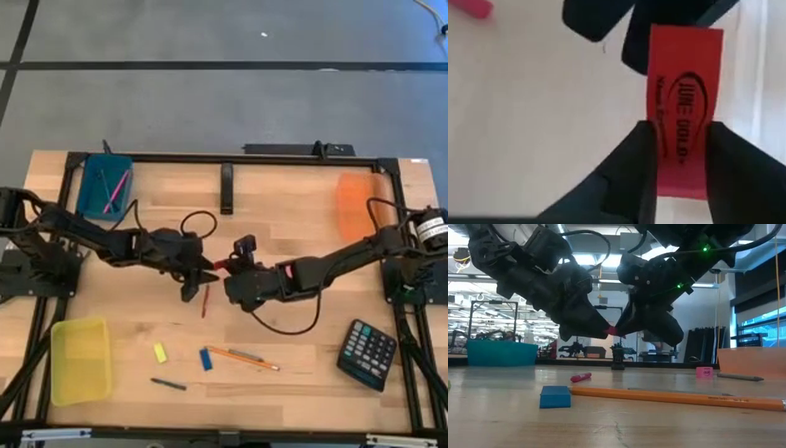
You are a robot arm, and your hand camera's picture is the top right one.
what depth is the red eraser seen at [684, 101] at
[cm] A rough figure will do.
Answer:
11
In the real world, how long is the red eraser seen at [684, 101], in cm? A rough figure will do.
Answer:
5
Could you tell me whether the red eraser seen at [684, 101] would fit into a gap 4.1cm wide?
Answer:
Yep.
